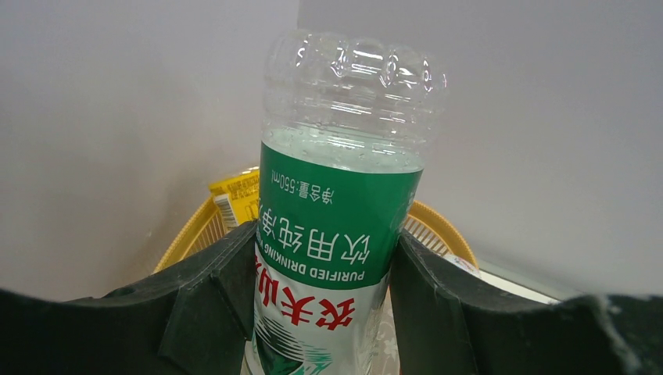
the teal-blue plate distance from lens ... not in this picture
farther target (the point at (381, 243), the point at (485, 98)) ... the point at (485, 98)
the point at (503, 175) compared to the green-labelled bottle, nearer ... the green-labelled bottle
